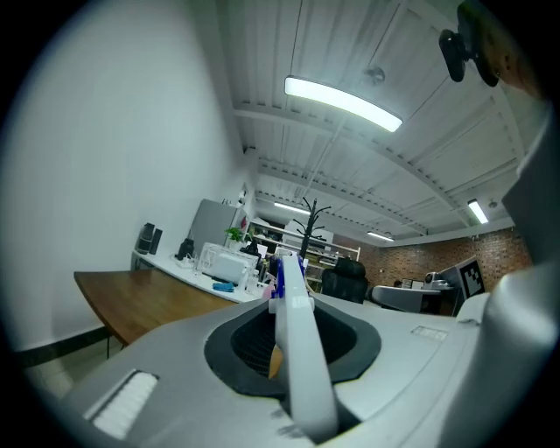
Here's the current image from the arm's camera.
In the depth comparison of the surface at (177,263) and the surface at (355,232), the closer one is the surface at (177,263).
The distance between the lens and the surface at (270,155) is 231 cm.
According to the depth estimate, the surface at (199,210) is 144 cm from the camera.
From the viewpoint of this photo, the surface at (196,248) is 136 cm away.
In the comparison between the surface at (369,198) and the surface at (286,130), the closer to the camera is the surface at (286,130).
